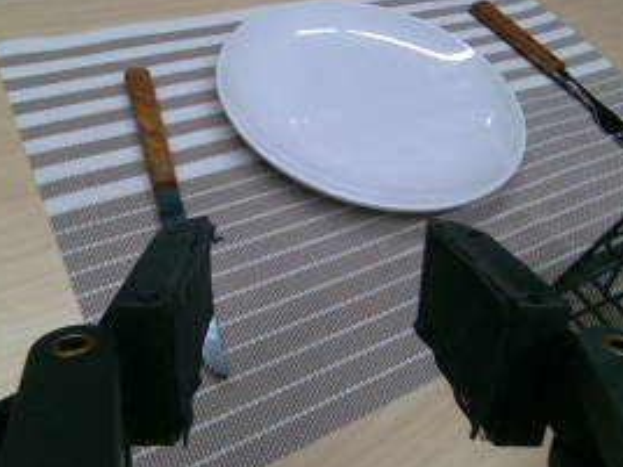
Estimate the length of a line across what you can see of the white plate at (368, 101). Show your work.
True size ≈ 19.9 cm
Edges: (221, 50), (520, 161)
Size in the image = √((520 − 221)² + (161 − 50)²) = 319 px
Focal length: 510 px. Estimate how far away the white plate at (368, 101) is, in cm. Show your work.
Depth = focal length × true size / size in the image = 510 × 19.9 / 319 = 31.8 cm
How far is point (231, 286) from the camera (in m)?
0.245
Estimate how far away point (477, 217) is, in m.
0.295
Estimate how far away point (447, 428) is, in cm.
21.9
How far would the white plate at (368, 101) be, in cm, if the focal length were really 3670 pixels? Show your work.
Depth = focal length × true size / size in the image = 3670 × 19.9 / 319 = 228.9 cm
